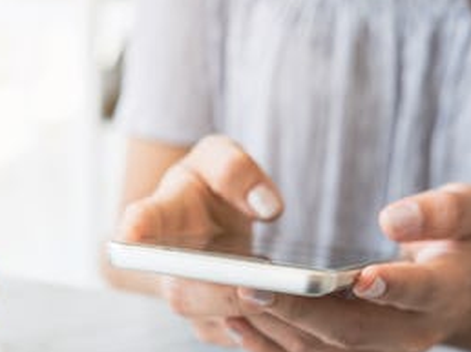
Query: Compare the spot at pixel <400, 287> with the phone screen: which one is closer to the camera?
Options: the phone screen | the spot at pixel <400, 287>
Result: the spot at pixel <400, 287>
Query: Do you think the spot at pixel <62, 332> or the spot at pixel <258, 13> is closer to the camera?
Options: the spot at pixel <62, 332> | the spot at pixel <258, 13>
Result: the spot at pixel <62, 332>
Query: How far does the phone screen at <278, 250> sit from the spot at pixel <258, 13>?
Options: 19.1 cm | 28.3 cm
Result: 28.3 cm
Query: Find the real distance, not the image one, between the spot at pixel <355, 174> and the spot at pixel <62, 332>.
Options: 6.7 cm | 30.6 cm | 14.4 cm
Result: 30.6 cm
